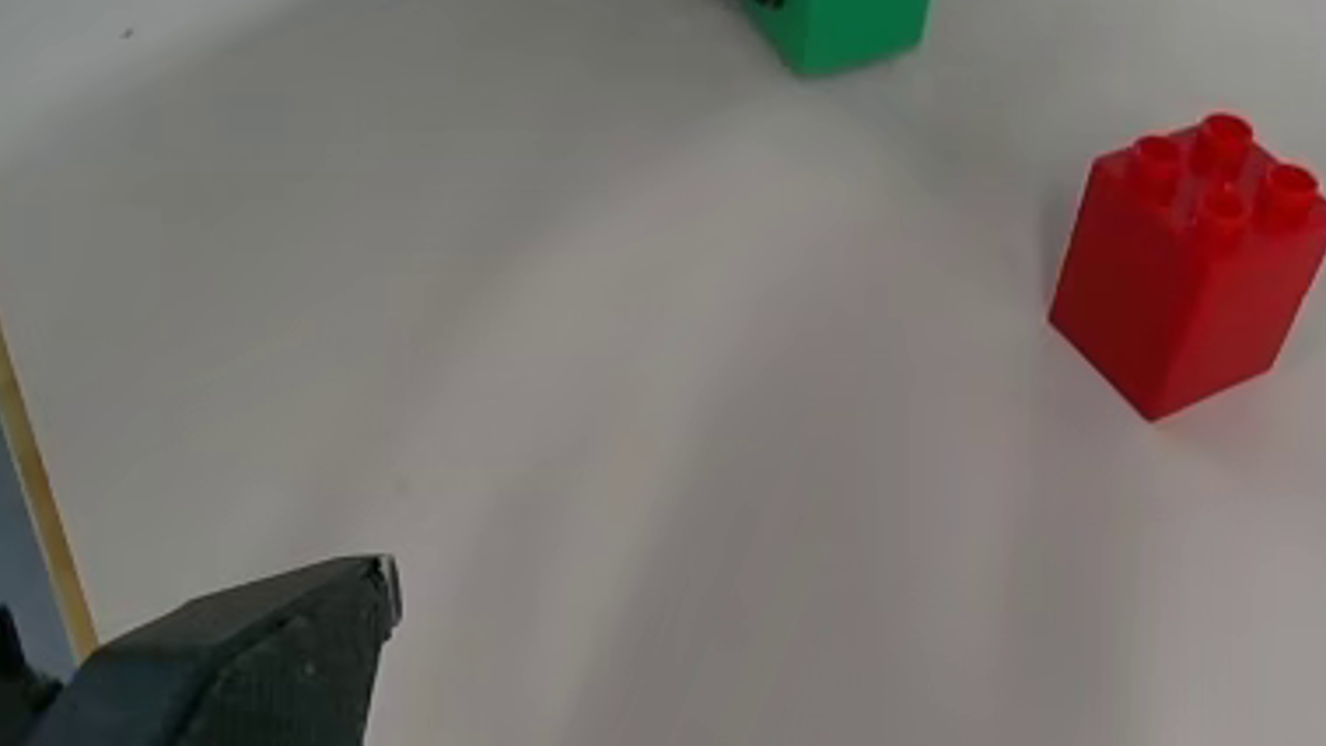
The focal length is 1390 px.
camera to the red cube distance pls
Close to 8.8 inches.
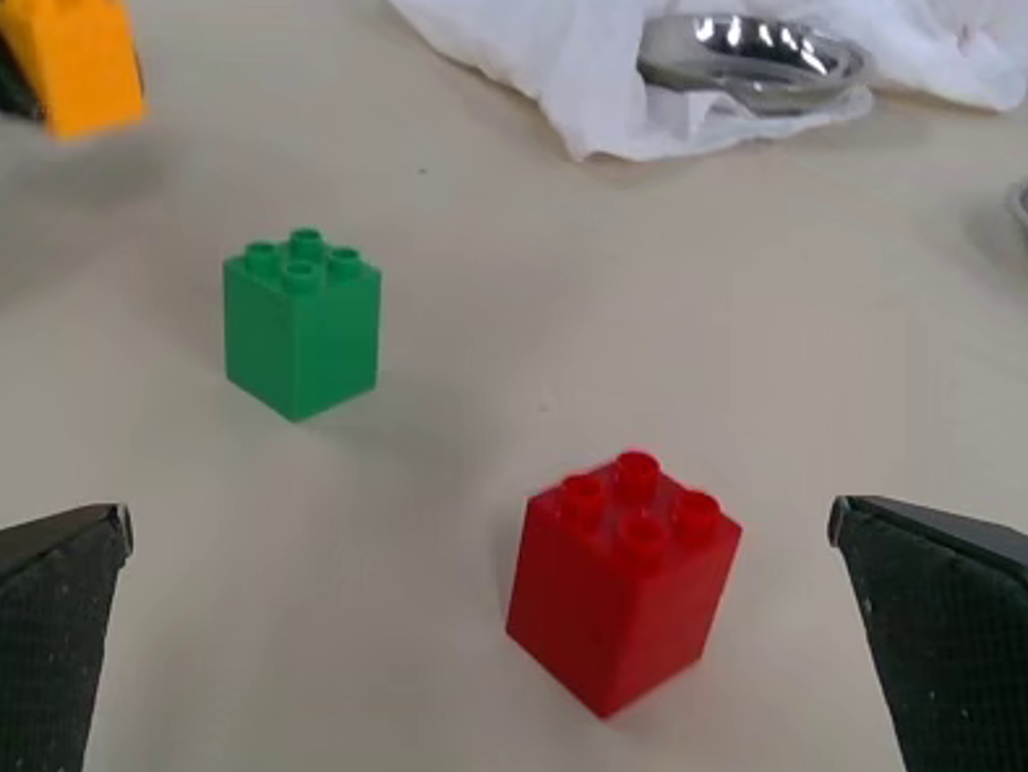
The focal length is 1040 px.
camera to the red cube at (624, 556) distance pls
Close to 7.5 inches.
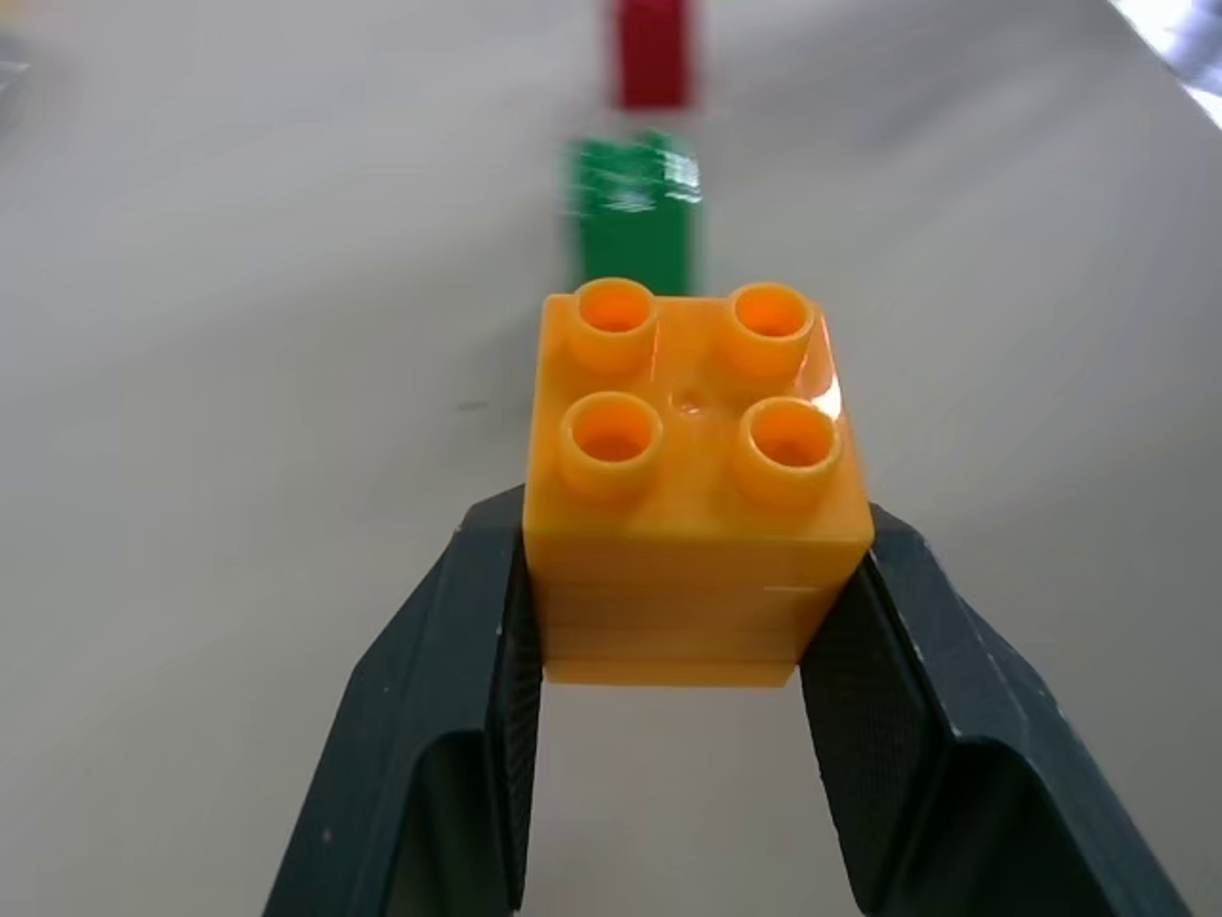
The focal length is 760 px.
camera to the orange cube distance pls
Close to 2.8 inches.
